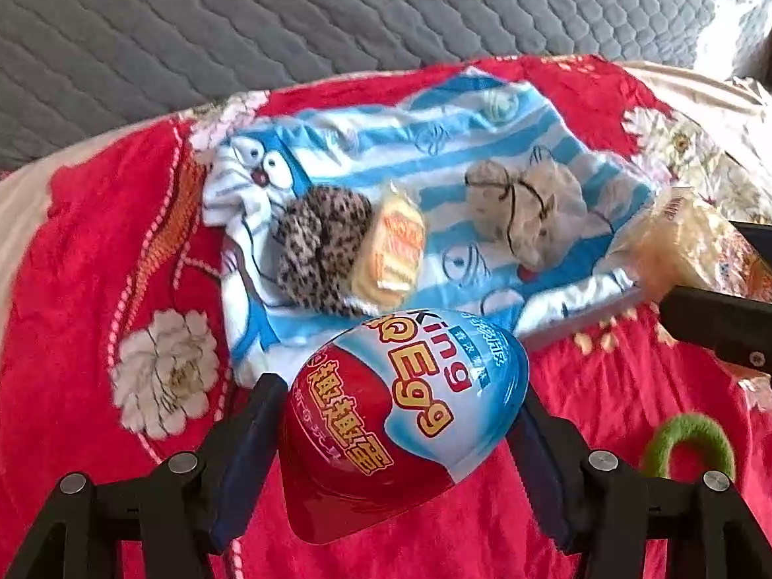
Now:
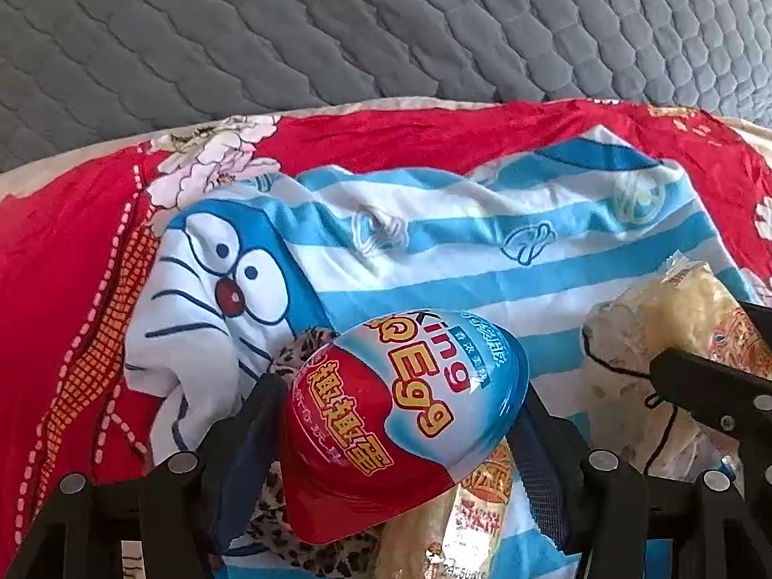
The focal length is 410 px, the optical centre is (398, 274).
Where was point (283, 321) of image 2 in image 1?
[290, 190]
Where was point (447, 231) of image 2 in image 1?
[379, 135]
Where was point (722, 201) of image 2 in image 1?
[592, 110]
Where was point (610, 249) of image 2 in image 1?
[491, 142]
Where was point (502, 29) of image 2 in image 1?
[421, 15]
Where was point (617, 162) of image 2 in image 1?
[481, 85]
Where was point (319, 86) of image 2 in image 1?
[292, 70]
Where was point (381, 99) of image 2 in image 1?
[337, 75]
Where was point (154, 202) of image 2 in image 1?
[194, 147]
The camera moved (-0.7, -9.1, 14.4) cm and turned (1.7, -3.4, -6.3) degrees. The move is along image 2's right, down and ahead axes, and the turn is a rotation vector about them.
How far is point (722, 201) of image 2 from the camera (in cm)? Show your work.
Match in image 1: (592, 110)
Lens distortion: too large to triangulate
Estimated depth ≈ 27.0 cm
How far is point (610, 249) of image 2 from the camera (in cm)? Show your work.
Match in image 1: (491, 142)
Lens distortion: too large to triangulate
Estimated depth ≈ 22.3 cm
